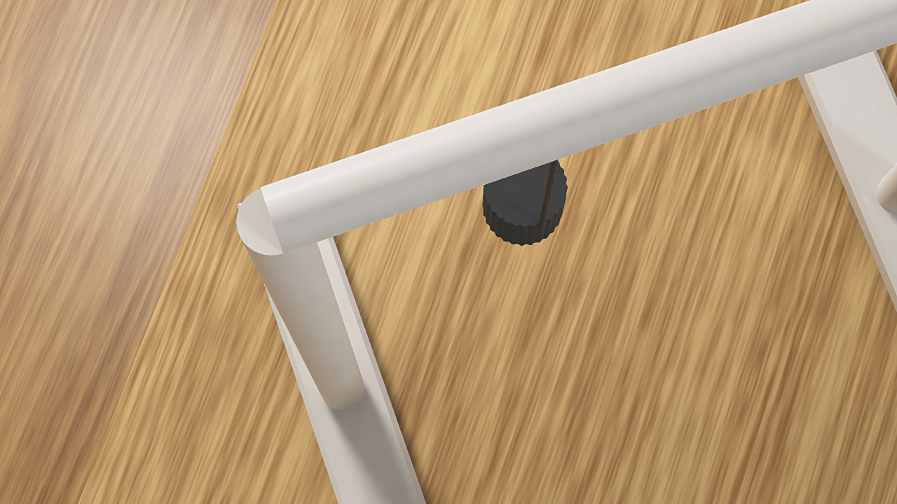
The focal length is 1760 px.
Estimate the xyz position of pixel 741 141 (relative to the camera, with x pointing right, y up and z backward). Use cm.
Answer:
(11.3, 4.3, -67.7)

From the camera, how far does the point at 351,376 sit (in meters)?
0.59

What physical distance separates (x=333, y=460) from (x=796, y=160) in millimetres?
211

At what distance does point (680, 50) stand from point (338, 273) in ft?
0.90

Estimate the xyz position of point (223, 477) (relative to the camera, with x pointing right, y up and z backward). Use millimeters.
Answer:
(-83, -83, -648)

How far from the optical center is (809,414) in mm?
653

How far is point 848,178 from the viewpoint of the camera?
2.174 feet

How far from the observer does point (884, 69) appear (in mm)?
673

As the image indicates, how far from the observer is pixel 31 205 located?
5.182ft

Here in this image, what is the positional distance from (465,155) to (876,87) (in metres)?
0.32

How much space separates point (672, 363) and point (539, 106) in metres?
0.28

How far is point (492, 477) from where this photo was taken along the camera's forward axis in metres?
0.65

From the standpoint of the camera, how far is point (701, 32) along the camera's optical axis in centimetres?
68.7

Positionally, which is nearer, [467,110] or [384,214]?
[384,214]

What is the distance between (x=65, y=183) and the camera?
1584 millimetres

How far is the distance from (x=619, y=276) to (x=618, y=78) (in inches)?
10.75

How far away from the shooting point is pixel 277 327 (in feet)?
2.17

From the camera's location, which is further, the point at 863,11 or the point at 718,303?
the point at 718,303

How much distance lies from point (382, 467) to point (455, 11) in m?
0.18

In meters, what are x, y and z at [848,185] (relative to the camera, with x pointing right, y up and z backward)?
(0.151, 0.025, -0.665)
